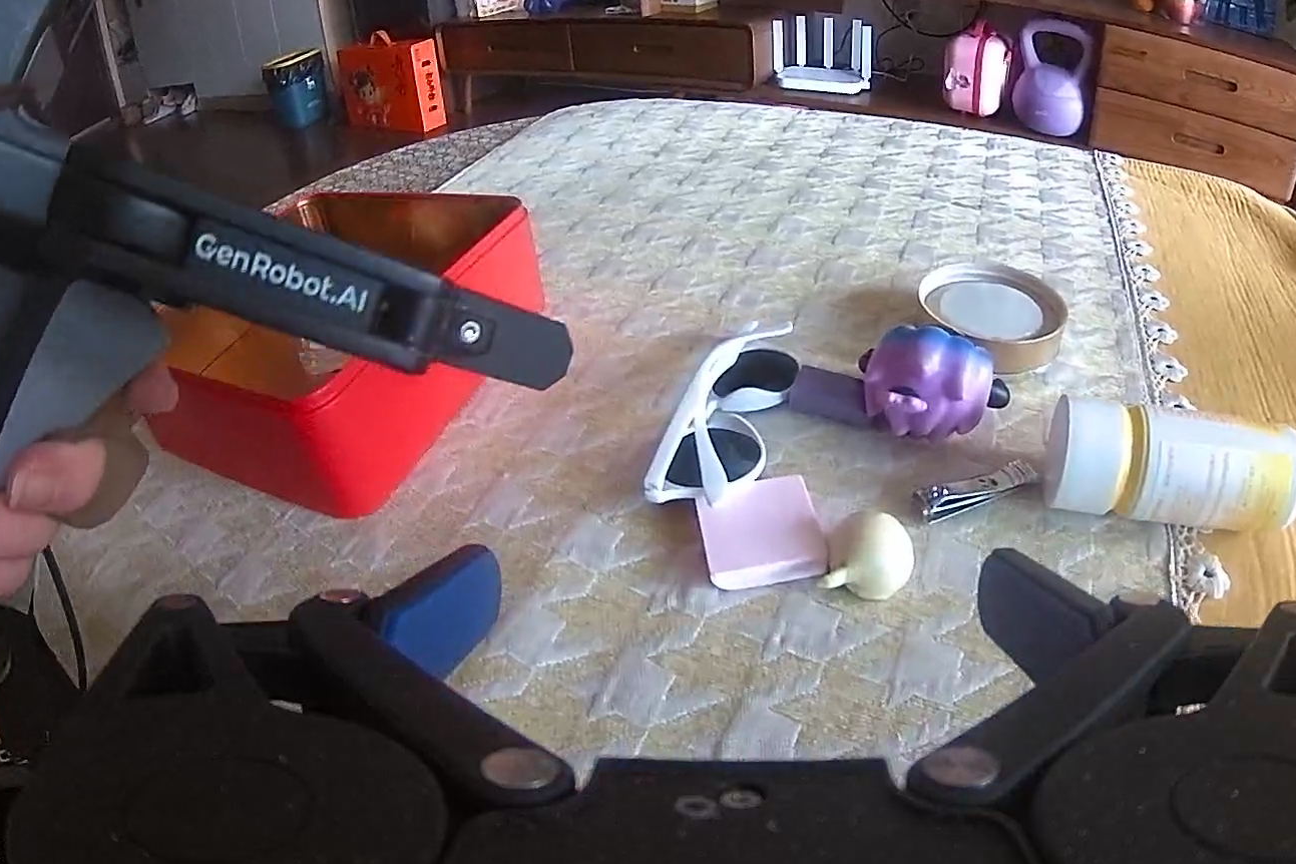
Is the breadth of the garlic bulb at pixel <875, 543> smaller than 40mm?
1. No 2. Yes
2

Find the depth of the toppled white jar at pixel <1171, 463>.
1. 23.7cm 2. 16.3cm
1

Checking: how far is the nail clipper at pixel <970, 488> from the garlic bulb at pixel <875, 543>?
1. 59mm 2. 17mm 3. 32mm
1

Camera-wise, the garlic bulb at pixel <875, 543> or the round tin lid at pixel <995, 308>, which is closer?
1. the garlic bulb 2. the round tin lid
1

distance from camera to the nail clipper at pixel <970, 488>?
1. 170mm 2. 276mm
2

